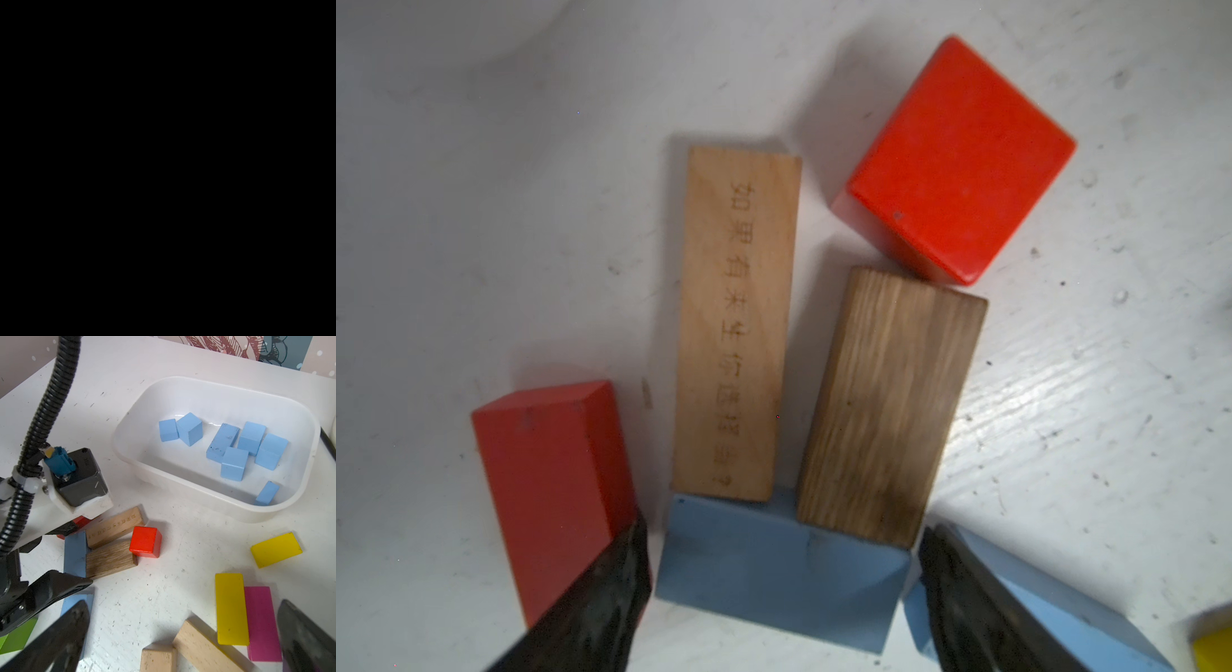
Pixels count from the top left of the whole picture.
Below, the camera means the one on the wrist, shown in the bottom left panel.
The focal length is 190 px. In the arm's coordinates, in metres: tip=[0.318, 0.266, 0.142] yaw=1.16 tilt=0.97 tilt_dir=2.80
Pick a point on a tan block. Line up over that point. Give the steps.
Tan block: pixel (201, 647)
Going straight down, the gripper lands at: (195, 612)
Error right in the picture ≈ 0.005 m
Error up in the picture ≈ -0.028 m
Picture right, in the arm's axes = (cos(yaw), sin(yaw)) = (cos(1.16), sin(1.16)) = (0.399, 0.917)
Picture up, in the arm's axes = (-sin(yaw), cos(yaw)) = (-0.917, 0.399)
Move = error right × picture right + error up × picture up = 0.005 × (0.399, 0.917) + (-0.028) × (-0.917, 0.399) = (0.028, -0.007) m
Target = tip + move = (0.318, 0.266) + (0.028, -0.007) = (0.346, 0.259) m
Length of the move = √(0.028² + (-0.007)²) = 0.029 m
Already lined up (within 0.02 m)? 0.029 ≥ 0.02, so no
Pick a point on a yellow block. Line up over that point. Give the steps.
Yellow block: pixel (231, 609)
Going straight down, the gripper lands at: (195, 612)
Error right in the picture ≈ 0.036 m
Error up in the picture ≈ 0.003 m
Picture right, in the arm's axes = (cos(yaw), sin(yaw)) = (cos(1.16), sin(1.16)) = (0.399, 0.917)
Picture up, in the arm's axes = (-sin(yaw), cos(yaw)) = (-0.917, 0.399)
Move = error right × picture right + error up × picture up = 0.036 × (0.399, 0.917) + 0.003 × (-0.917, 0.399) = (0.012, 0.034) m
Target = tip + move = (0.318, 0.266) + (0.012, 0.034) = (0.330, 0.300) m
Length of the move = √(0.012² + 0.034²) = 0.036 m
Already lined up (within 0.02 m)? 0.036 ≥ 0.02, so no
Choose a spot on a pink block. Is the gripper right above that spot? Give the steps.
Pink block: pixel (262, 623)
Going straight down, the gripper lands at: (195, 612)
Error right in the picture ≈ 0.066 m
Error up in the picture ≈ -0.008 m
Picture right, in the arm's axes = (cos(yaw), sin(yaw)) = (cos(1.16), sin(1.16)) = (0.399, 0.917)
Picture up, in the arm's axes = (-sin(yaw), cos(yaw)) = (-0.917, 0.399)
Move = error right × picture right + error up × picture up = 0.066 × (0.399, 0.917) + (-0.008) × (-0.917, 0.399) = (0.034, 0.057) m
Target = tip + move = (0.318, 0.266) + (0.034, 0.057) = (0.352, 0.323) m
Length of the move = √(0.034² + 0.057²) = 0.066 m
Lined up (within 0.02 m)? 0.066 ≥ 0.02, so no
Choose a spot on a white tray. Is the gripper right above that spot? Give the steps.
White tray: pixel (172, 464)
Going straight down, the gripper lands at: (195, 612)
Error right in the picture ≈ -0.033 m
Error up in the picture ≈ 0.194 m
Picture right, in the arm's axes = (cos(yaw), sin(yaw)) = (cos(1.16), sin(1.16)) = (0.399, 0.917)
Picture up, in the arm's axes = (-sin(yaw), cos(yaw)) = (-0.917, 0.399)
Move = error right × picture right + error up × picture up = -0.033 × (0.399, 0.917) + 0.194 × (-0.917, 0.399) = (-0.191, 0.047) m
Target = tip + move = (0.318, 0.266) + (-0.191, 0.047) = (0.127, 0.313) m
Length of the move = √((-0.191)² + 0.047²) = 0.197 m
Lined up (within 0.02 m)? 0.197 ≥ 0.02, so no
